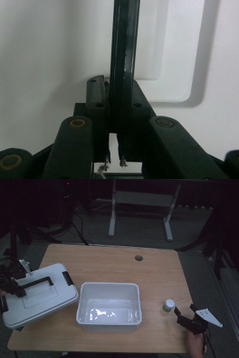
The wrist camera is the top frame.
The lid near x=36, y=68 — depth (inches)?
5.5 in
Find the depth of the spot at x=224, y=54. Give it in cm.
15.0 cm
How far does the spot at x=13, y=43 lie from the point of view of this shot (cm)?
13.1 cm
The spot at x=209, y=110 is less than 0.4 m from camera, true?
yes
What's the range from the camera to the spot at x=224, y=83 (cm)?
15.8 cm
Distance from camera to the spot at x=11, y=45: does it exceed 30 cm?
no
